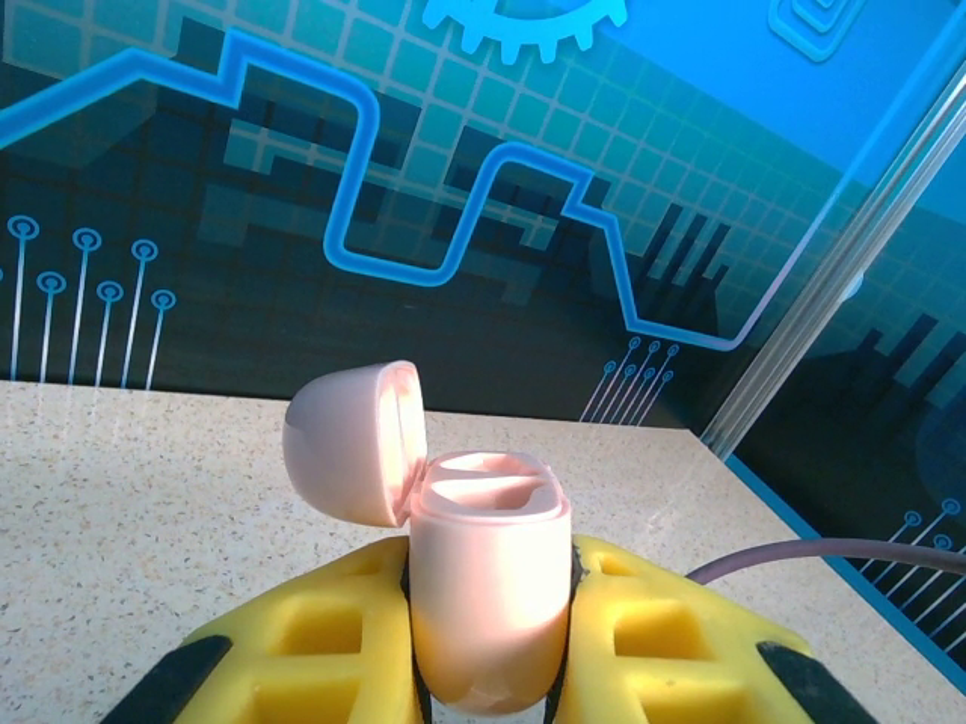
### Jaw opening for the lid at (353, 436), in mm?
22 mm.

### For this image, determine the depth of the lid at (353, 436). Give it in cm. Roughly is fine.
8 cm.

